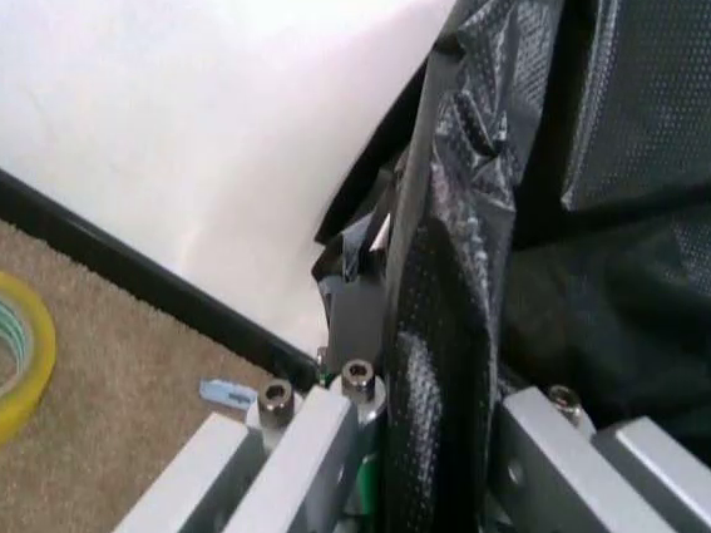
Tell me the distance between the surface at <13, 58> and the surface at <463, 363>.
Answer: 437 mm
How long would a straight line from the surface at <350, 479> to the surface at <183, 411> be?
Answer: 447 mm
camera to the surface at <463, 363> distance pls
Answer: 84 mm
